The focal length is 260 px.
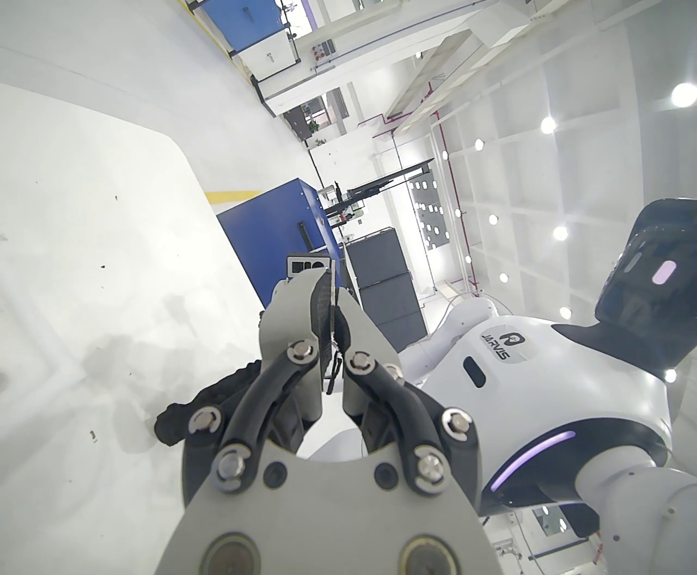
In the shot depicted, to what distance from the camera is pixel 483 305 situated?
0.585m

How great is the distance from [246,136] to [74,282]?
3.935m

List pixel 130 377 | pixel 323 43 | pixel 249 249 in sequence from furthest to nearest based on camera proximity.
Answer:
pixel 323 43, pixel 249 249, pixel 130 377

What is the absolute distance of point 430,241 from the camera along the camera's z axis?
6.739 m

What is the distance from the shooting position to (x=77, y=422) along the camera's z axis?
9.05 inches

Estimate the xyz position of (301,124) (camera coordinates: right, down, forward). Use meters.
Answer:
(-0.764, -3.988, 6.108)

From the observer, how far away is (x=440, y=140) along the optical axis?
633.3cm

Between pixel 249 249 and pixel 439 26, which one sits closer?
pixel 249 249

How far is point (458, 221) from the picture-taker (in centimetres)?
660.0

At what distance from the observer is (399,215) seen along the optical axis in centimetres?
654.6

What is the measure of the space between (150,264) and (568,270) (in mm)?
5927

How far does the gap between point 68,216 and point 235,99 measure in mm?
4492

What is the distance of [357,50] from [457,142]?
2.929 m

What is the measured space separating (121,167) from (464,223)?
7.360 meters

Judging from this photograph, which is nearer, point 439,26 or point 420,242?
point 439,26

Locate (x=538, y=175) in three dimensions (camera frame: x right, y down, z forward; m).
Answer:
(3.444, -1.962, 4.201)

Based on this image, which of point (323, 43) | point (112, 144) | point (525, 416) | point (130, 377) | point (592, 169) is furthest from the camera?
point (323, 43)

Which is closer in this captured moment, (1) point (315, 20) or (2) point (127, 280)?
(2) point (127, 280)

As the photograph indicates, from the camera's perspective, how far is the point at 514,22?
2.952 m

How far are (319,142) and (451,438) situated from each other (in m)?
7.766

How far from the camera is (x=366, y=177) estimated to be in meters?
6.969

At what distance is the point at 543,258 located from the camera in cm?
476.5

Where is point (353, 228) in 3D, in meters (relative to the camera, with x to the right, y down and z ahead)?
(0.481, -1.579, 6.535)
